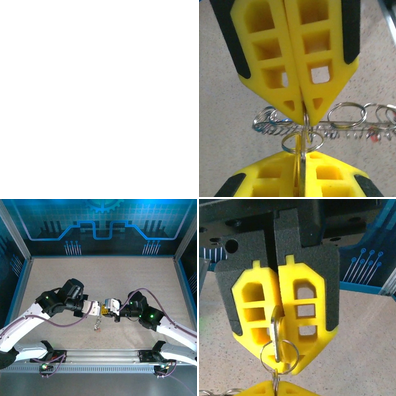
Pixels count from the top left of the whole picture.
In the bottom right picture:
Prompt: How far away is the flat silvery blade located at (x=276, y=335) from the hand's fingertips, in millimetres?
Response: 29mm

